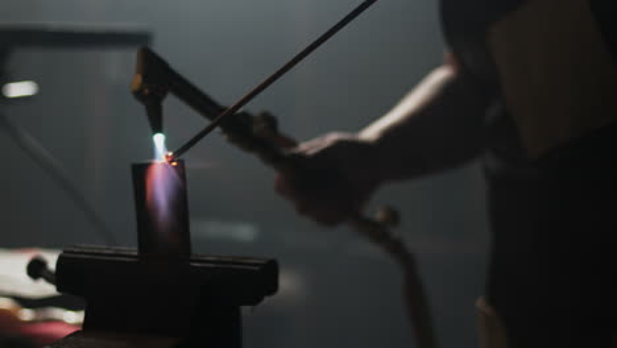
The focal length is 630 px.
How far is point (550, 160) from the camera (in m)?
0.869
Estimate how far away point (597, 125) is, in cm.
81.7
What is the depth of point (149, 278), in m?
0.569
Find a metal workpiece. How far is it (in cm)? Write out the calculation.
Pixel: (161, 210)
Edges: (156, 161), (166, 257)
Apparent size = sqrt((166 - 156)**2 + (257 - 161)**2) = 97 px
Actual size ~ 9.0 cm
Distance from the camera = focal length * actual size / apparent size = 630 * 9.0 / 97 = 58.5 cm
